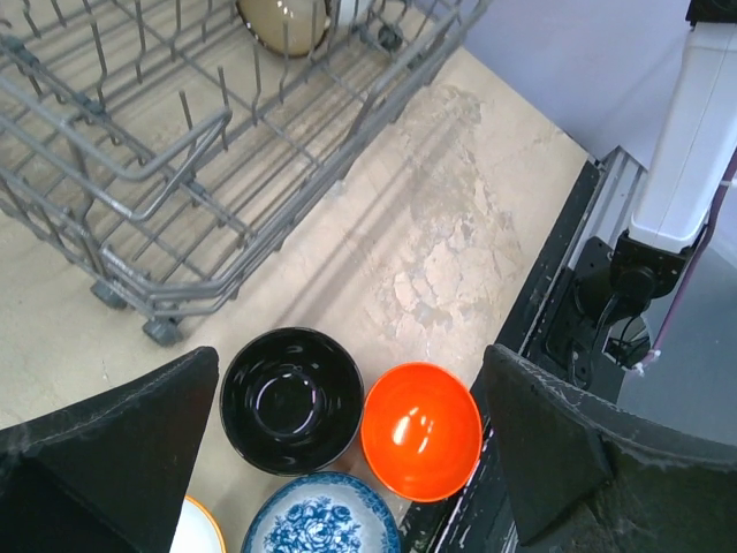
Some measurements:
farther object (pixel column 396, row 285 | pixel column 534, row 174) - pixel column 534, row 174
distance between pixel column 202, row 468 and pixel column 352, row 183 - 32.3cm
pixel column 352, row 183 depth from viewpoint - 51.0cm
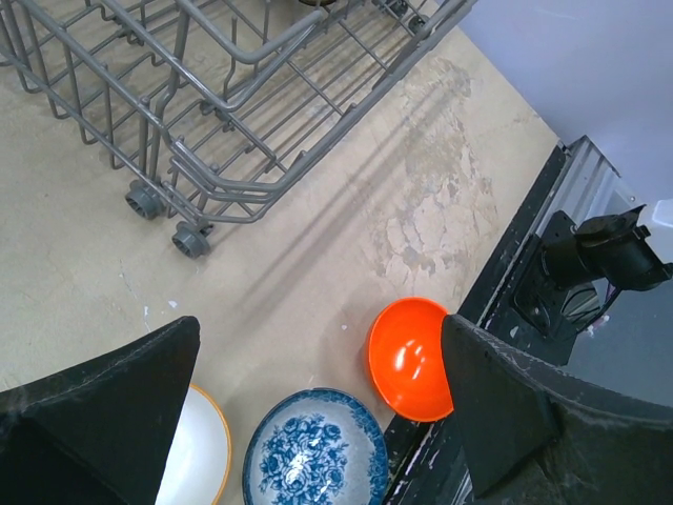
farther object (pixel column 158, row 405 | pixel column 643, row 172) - pixel column 643, row 172
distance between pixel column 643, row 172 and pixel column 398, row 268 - 52.8cm
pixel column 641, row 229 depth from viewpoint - 41.9cm
